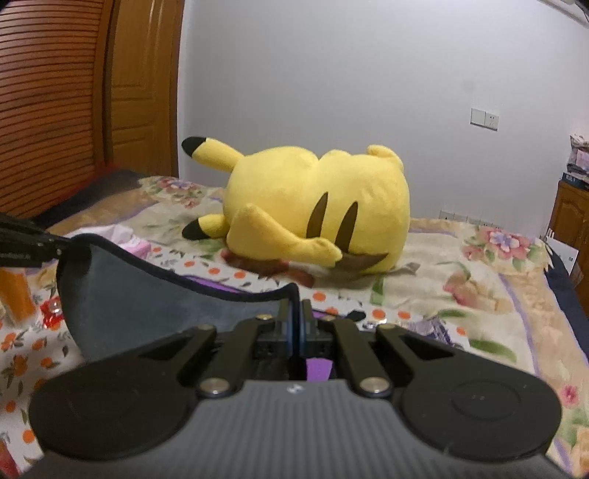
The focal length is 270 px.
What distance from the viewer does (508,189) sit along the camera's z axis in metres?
1.187

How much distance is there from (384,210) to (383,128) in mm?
1115

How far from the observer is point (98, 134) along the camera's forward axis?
0.729m

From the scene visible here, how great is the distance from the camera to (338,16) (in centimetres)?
114.8

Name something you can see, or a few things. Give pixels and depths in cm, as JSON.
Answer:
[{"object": "towel", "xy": [147, 306], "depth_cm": 18.2}]

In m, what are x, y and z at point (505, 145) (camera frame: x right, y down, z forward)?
(1.161, -0.530, 1.108)

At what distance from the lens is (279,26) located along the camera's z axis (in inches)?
50.13

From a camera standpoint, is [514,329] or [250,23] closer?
[514,329]

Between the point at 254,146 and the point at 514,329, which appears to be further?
the point at 254,146

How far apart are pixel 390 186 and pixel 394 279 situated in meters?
0.181

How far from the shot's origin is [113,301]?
0.185 m

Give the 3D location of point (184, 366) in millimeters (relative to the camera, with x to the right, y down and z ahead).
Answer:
(-29, 33, 62)

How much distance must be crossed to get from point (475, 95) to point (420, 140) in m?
0.441

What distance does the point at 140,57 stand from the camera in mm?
1212

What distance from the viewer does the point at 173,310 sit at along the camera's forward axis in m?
0.181

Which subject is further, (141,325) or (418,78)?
(418,78)

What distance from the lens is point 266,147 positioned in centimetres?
162.1

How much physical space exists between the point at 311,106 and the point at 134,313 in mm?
1517
